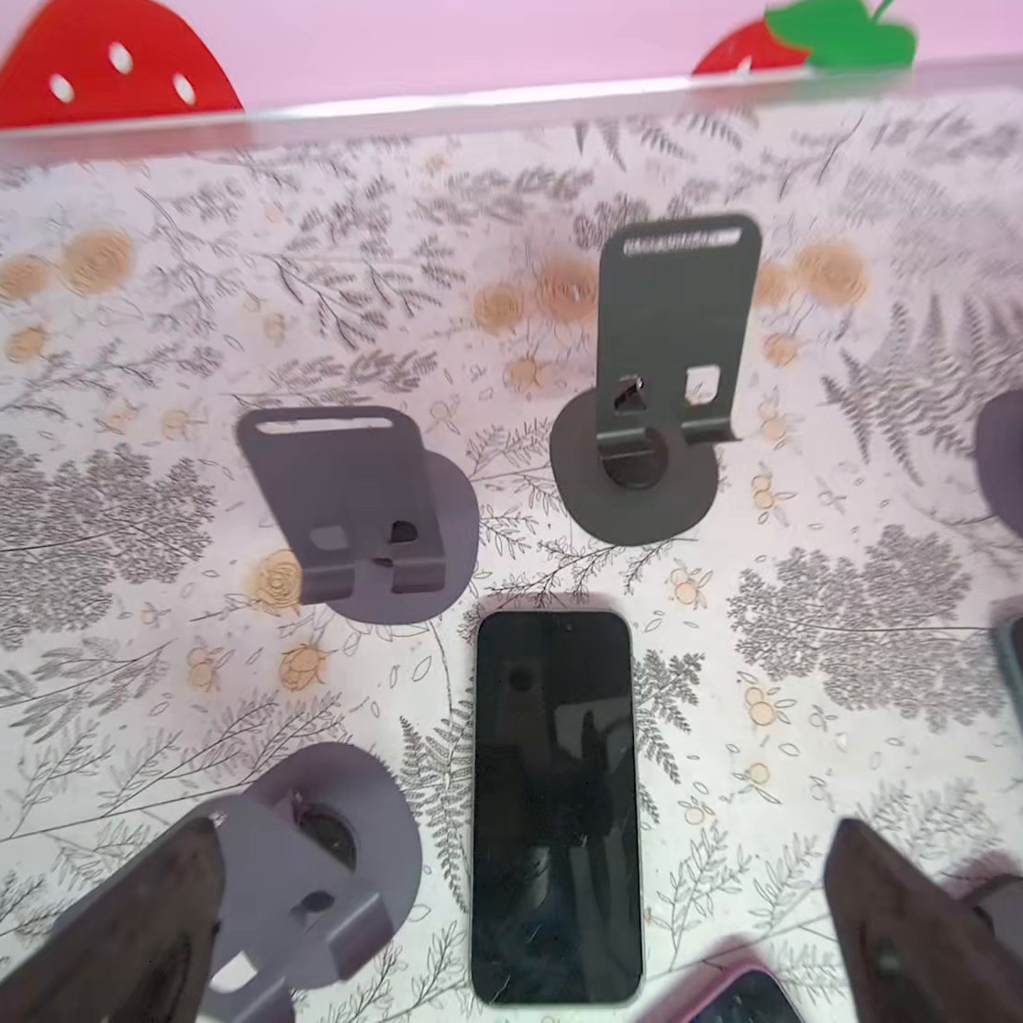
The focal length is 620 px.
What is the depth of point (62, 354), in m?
0.325
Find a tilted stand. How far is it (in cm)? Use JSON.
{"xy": [354, 515], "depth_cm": 22.9}
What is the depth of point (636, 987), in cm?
25.0
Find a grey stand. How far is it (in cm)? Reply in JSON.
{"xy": [280, 875], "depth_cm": 18.9}
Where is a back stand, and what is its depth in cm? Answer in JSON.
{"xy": [661, 369], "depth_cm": 23.4}
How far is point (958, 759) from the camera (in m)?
0.280
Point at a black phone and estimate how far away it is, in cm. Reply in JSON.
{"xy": [553, 781], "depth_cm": 27.0}
